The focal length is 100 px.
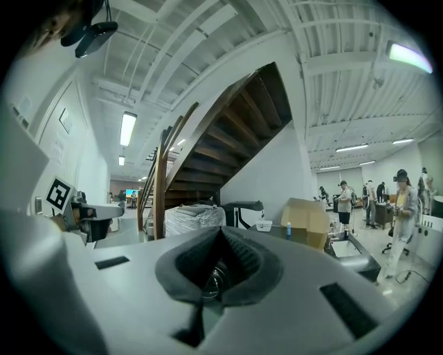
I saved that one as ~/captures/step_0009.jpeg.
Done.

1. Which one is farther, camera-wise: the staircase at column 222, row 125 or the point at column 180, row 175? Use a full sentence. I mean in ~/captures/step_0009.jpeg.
Checking the staircase at column 222, row 125 against the point at column 180, row 175, the farther from the camera turns out to be the point at column 180, row 175.
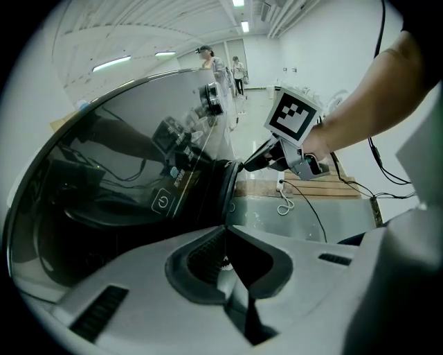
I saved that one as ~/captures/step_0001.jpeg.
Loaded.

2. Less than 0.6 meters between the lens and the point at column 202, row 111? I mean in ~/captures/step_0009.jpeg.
no
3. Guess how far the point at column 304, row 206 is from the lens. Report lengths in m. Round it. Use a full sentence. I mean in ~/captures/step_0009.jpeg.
Seen from the camera, the point at column 304, row 206 lies at a depth of 1.1 meters.
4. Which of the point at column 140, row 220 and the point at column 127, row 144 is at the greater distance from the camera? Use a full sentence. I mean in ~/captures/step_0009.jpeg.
Of the two, the point at column 140, row 220 and the point at column 127, row 144, the farther is the point at column 140, row 220.
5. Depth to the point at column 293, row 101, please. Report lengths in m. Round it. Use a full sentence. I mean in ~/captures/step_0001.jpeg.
The point at column 293, row 101 has a depth from the camera of 0.1 meters.
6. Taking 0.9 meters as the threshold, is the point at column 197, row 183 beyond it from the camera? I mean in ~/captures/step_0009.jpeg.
yes
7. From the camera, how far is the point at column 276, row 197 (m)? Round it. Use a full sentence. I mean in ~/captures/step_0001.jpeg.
Looking through the camera, the point at column 276, row 197 is about 0.8 meters away.
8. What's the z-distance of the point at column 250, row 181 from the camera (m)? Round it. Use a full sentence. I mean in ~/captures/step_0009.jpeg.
Seen from the camera, the point at column 250, row 181 lies at a depth of 2.0 meters.
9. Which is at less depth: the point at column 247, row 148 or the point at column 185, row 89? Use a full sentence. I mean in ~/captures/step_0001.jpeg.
Between the point at column 247, row 148 and the point at column 185, row 89, the one closer to the camera is the point at column 185, row 89.
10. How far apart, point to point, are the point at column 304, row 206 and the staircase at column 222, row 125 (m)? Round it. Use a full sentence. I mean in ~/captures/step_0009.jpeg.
The actual distance between the point at column 304, row 206 and the staircase at column 222, row 125 is close to 1.5 meters.
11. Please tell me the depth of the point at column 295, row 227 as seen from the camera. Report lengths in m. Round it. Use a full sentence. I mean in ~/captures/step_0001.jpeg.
The z-distance from the camera to the point at column 295, row 227 is 0.6 meters.
